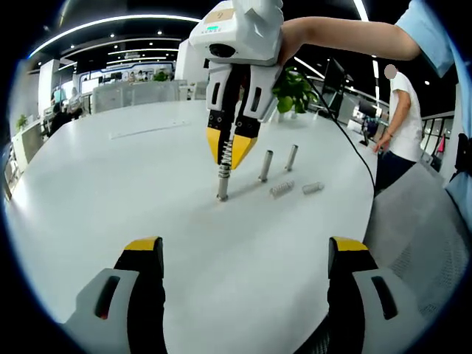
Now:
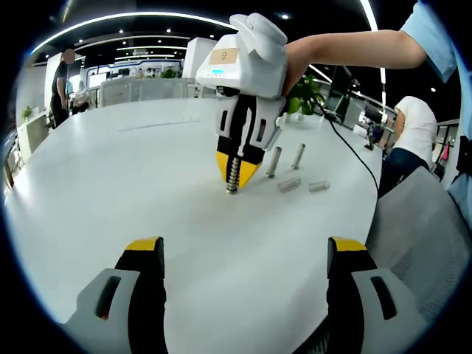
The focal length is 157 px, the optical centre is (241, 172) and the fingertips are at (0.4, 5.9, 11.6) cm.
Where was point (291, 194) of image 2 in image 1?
[285, 197]
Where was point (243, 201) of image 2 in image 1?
[238, 206]
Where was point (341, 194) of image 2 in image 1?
[336, 194]
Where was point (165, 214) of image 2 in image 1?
[161, 222]
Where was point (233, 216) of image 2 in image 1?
[227, 223]
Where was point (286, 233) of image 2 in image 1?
[280, 238]
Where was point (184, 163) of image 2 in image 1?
[177, 169]
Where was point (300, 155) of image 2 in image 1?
[293, 157]
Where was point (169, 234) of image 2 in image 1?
[168, 240]
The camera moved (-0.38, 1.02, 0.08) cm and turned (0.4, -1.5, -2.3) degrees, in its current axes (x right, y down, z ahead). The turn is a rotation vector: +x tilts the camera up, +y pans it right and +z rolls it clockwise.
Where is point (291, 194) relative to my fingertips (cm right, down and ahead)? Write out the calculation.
In image 1: (285, 197)
Lens distortion: small
Corrected for the turn = (285, 197) rotated by (-0.4, 1.5, 2.3) degrees = (288, 200)
Disparity in y = 200 - 194 = 6 px, too small to triangulate
Estimated depth ~ 25.7 cm
Right of the camera ~ 8.5 cm
Down from the camera ~ 3.7 cm
From the fingertips = (right, down, depth) - fingertips = (8.5, 3.7, 25.7) - (0.4, 5.9, 11.6) = (8.1, -2.2, 14.1) cm
Between the fingers? no
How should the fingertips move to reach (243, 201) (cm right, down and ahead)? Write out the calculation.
In image 1: (238, 206)
Lens distortion: small
Corrected for the turn = (238, 206) rotated by (-0.4, 1.5, 2.3) degrees = (241, 207)
Disparity in y = 207 - 201 = 6 px, too small to triangulate
Estimated depth ~ 22.2 cm
Right of the camera = (x - centre x) * depth / focal length = (243 - 241) * 22.2 / 157 = 0.3 cm
Down from the camera = (y - centre y) * depth / focal length = (201 - 172) * 22.2 / 157 = 4.1 cm
From the fingertips = (right, down, depth) - fingertips = (0.3, 4.1, 22.2) - (0.4, 5.9, 11.6) = (-0.1, -1.8, 10.6) cm
Between the fingers? no
